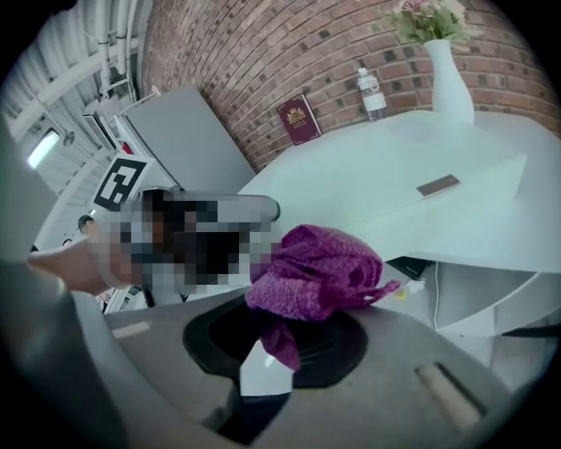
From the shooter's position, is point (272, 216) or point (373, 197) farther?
point (373, 197)

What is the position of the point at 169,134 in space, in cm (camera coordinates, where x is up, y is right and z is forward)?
(51.5, -64.1, 54.4)

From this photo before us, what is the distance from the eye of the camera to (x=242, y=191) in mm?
542

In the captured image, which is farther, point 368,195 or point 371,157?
point 371,157

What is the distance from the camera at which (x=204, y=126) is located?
68.5 cm

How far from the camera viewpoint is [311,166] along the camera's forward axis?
0.354 m

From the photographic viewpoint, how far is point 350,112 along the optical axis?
0.442m

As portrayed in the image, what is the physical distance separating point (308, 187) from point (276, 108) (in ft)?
1.881

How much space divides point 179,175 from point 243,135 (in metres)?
0.524

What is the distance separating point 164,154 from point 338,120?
3.016 ft

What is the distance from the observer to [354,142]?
330mm

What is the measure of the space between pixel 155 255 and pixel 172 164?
0.802m

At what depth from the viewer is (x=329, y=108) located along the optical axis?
0.474 m

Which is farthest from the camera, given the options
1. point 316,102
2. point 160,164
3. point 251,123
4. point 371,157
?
point 251,123

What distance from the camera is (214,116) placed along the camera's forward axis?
71.5 cm

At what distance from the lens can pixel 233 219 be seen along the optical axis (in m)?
0.111

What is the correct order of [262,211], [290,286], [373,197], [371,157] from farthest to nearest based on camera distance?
[371,157] → [373,197] → [262,211] → [290,286]

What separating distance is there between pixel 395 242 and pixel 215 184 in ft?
2.977

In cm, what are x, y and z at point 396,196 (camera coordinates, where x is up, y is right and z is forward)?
(3.5, 15.3, 14.4)

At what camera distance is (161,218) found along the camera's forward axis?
3.50 inches

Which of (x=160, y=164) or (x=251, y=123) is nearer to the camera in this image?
(x=160, y=164)

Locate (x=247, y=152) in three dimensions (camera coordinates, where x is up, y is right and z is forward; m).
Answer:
(0.567, -0.258, 0.961)

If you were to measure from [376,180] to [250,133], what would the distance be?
90.9 cm
